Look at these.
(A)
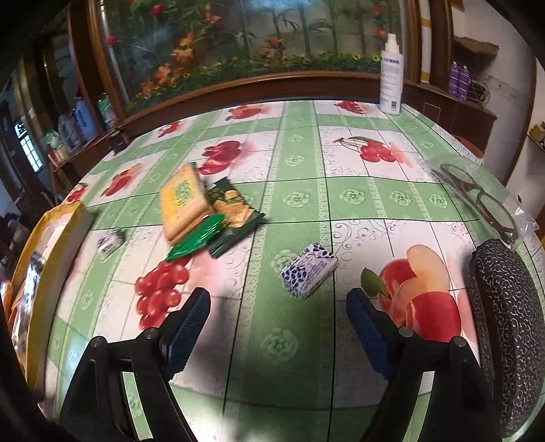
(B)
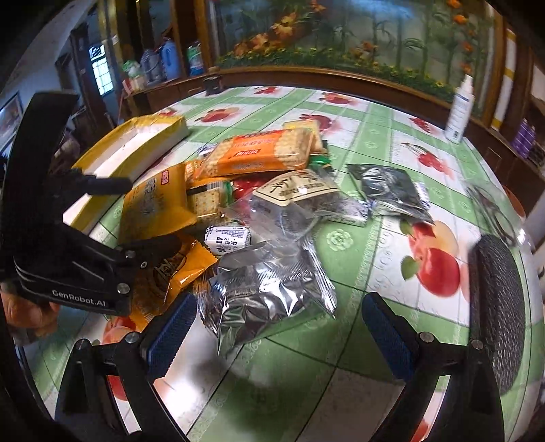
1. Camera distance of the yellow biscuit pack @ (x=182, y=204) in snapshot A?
About 16.2 cm.
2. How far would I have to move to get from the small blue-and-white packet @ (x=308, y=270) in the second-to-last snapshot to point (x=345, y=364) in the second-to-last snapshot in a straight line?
That's roughly 6.1 cm.
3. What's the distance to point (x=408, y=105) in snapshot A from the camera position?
Looks like 83.4 cm.
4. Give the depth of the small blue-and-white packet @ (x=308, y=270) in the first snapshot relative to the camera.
It's 12.4 cm away.
